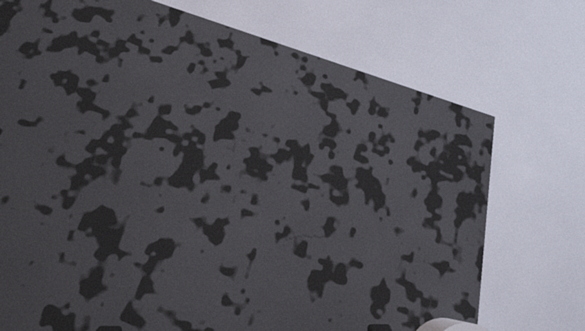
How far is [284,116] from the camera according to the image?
140mm

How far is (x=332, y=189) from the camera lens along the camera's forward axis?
0.14 m

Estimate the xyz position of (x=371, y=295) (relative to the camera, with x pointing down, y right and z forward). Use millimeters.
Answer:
(44, 27, 130)

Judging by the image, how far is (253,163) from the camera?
133 millimetres

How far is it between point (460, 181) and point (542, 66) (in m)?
0.07

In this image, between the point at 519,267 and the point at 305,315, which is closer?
the point at 305,315

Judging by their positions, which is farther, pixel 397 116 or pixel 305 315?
pixel 397 116

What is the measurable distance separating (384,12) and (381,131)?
2.17 inches

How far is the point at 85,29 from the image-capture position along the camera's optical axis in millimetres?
134

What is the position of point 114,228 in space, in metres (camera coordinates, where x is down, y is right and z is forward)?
(0.020, -0.056, 0.119)

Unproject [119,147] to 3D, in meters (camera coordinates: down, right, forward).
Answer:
(-0.006, -0.057, 0.125)

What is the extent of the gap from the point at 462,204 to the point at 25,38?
16.7cm

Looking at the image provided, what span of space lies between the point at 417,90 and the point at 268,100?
0.06 meters

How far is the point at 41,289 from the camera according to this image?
4.35 inches

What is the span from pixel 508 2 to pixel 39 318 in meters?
0.22

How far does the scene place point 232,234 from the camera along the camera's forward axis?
126 mm

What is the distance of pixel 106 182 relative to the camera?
4.80 inches

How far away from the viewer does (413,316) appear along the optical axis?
0.13m

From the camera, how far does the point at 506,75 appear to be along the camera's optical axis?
16.8 cm

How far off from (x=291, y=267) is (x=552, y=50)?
0.16 meters
